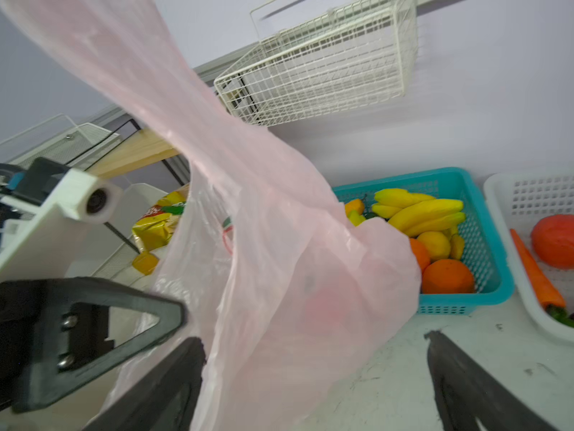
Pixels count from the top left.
Hey, is the carrot at most 0.2 meters away from the gripper's fingertips if you measure in a straight line? Return a boolean.
False
Relative to the orange toy fruit at pixel [565, 240], is the gripper on the right or the left in this photo?
Left.
